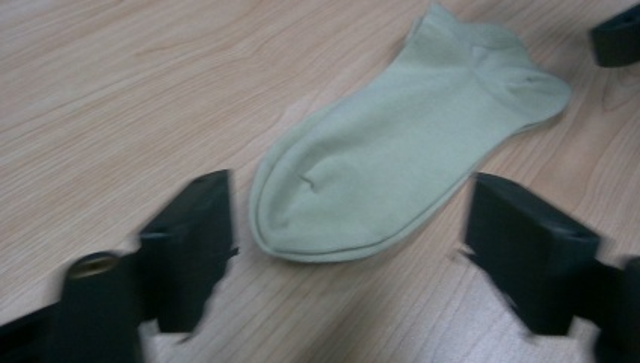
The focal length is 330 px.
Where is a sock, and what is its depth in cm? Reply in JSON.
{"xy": [370, 164], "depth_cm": 16.4}
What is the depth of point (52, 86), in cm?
18.3
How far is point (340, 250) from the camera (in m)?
0.139
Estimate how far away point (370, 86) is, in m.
0.181
